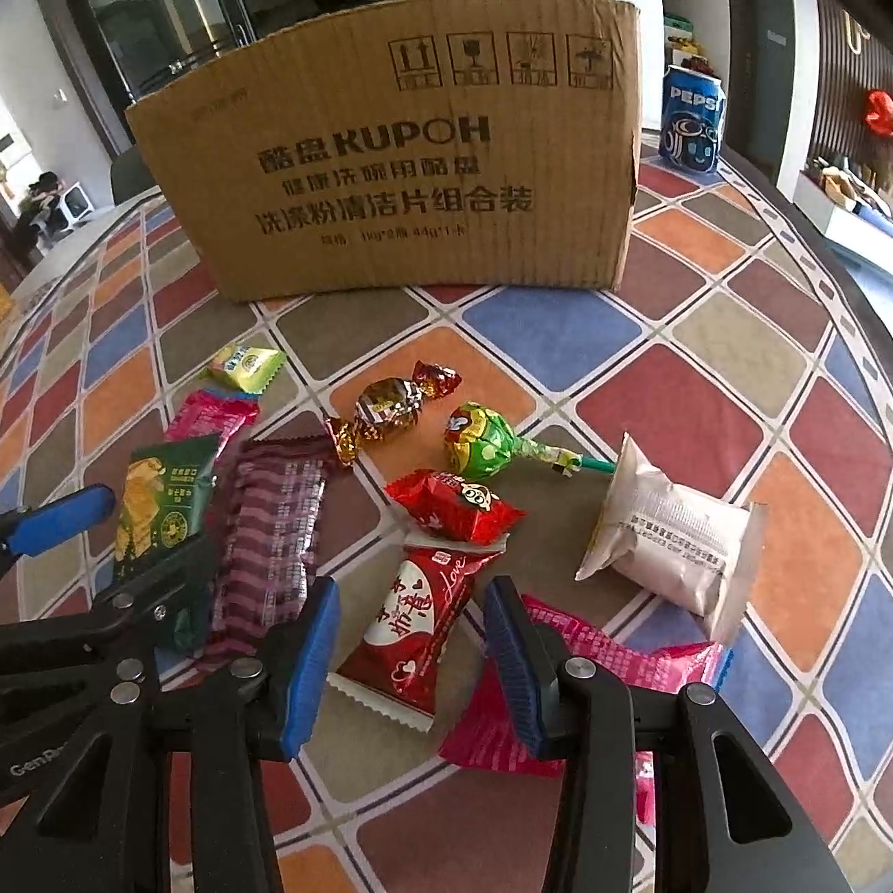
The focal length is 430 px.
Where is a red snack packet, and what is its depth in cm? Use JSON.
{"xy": [461, 510], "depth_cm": 12.7}
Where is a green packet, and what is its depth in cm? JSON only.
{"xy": [167, 488], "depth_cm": 14.5}
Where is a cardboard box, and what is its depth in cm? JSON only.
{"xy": [407, 141], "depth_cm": 13.3}
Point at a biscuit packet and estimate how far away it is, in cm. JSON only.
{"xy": [690, 547], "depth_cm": 10.0}
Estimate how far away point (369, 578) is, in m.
0.141
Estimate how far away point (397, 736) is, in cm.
11.3
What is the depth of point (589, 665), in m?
0.074
